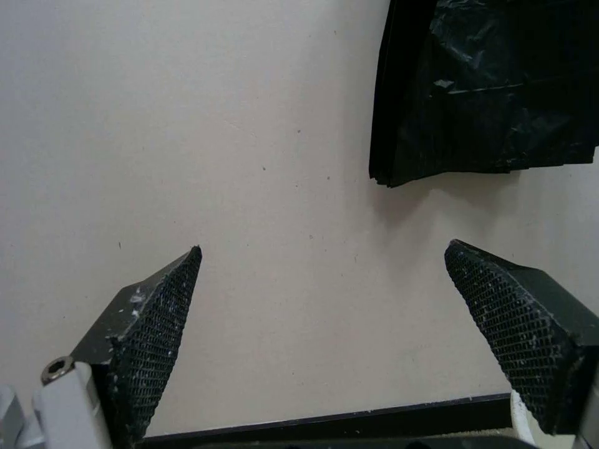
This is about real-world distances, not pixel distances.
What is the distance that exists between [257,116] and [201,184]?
0.128 metres

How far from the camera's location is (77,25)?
1.498ft

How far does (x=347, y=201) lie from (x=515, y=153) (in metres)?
0.245

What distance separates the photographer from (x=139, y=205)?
0.512 meters

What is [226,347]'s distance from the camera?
56.4cm

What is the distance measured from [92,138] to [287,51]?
1.098 feet

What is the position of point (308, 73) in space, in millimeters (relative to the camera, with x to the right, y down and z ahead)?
(14, -182, 477)

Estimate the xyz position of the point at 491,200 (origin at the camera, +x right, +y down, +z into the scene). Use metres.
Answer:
(0.331, -0.036, 0.520)

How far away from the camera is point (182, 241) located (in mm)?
525

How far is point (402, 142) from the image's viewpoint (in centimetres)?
42.7

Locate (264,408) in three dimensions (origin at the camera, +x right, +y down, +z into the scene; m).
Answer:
(-0.068, 0.264, 0.588)

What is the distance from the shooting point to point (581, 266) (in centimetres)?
54.3

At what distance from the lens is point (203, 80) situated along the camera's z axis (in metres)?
0.477

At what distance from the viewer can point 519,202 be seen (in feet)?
1.711

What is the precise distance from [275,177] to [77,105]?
0.328 metres

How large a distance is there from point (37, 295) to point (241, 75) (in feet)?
1.538

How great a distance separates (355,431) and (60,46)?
0.712 m

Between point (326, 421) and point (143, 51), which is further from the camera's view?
point (326, 421)

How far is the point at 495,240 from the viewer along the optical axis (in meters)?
0.534

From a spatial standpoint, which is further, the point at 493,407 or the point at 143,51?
the point at 493,407

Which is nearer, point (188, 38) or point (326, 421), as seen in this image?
point (188, 38)
